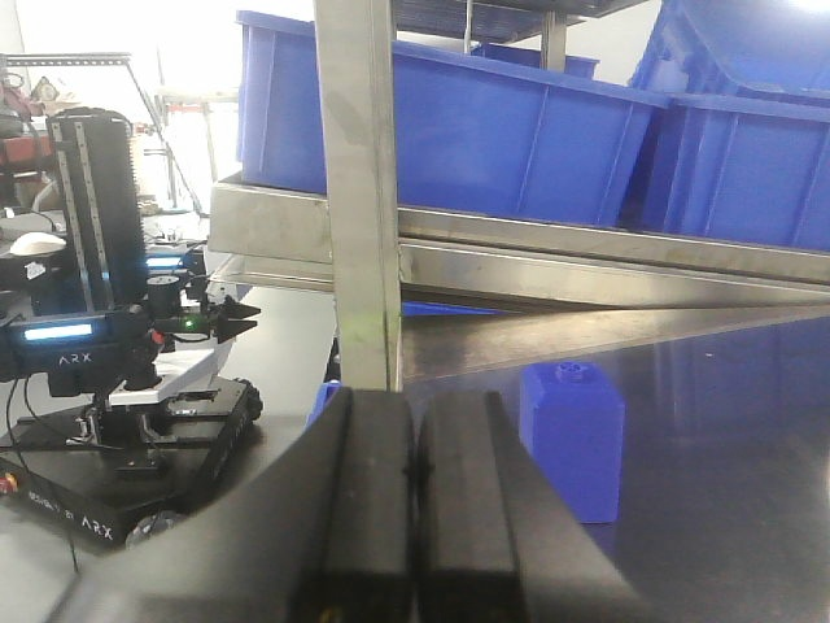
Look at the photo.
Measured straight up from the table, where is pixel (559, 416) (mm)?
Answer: 61
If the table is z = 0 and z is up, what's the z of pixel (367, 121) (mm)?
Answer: 182
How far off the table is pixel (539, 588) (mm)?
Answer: 168
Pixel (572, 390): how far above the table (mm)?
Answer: 71
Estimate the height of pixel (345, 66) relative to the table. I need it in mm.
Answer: 227
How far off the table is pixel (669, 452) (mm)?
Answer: 0
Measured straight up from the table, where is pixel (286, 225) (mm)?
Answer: 79
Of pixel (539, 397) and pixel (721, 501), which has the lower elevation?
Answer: pixel (721, 501)
